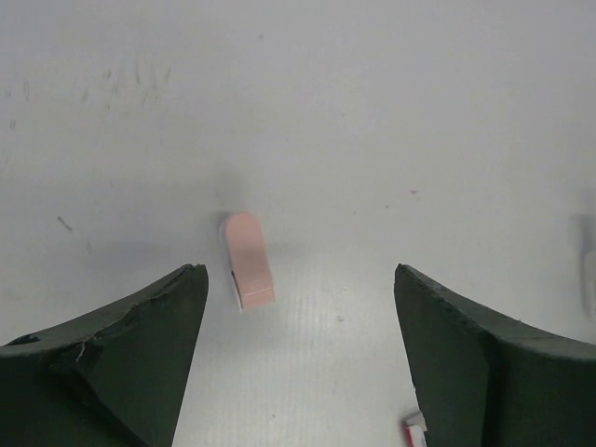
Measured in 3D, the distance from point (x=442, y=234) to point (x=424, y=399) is 9 inches.
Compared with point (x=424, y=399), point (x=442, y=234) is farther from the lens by 8 inches.
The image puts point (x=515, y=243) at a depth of 13 inches.
